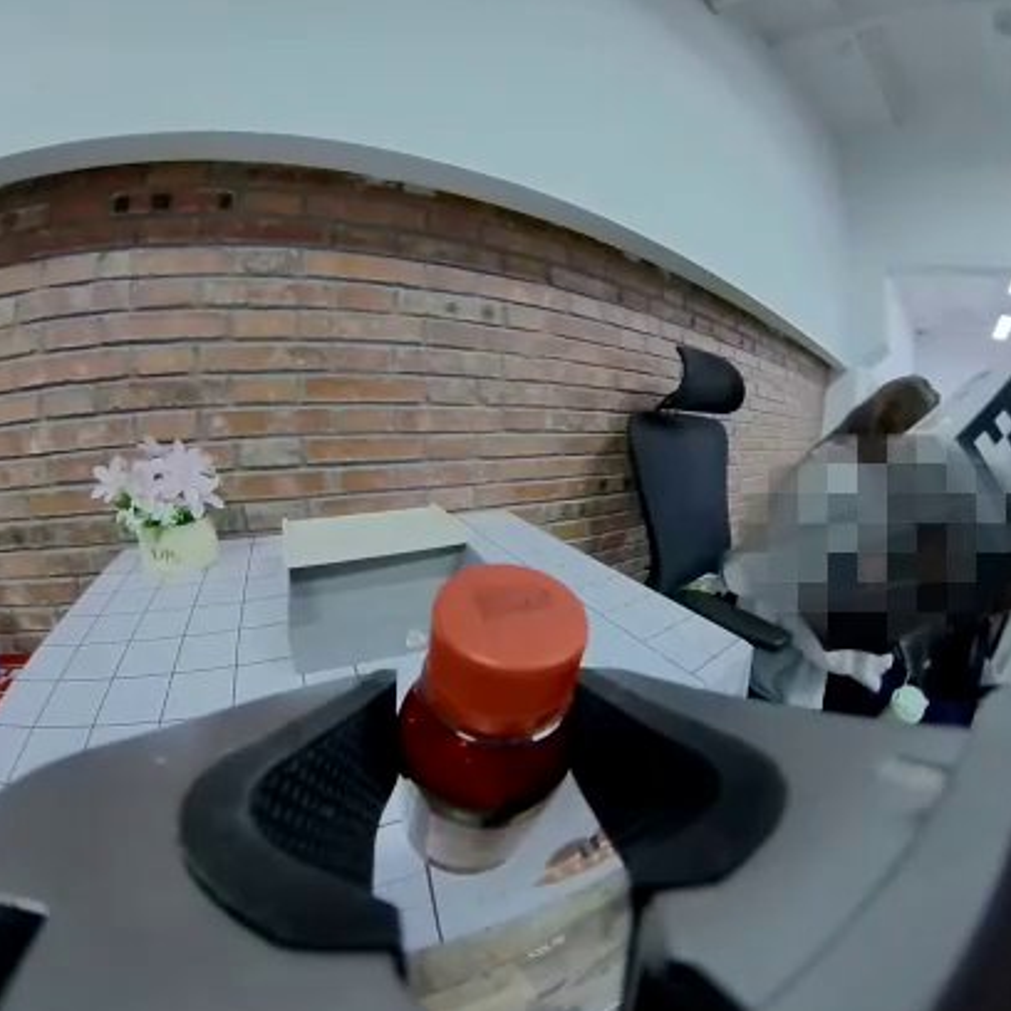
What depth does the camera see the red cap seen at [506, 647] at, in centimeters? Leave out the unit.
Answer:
6
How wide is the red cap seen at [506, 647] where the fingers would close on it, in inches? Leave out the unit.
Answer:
1
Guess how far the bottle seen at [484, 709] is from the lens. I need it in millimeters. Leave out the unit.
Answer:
62
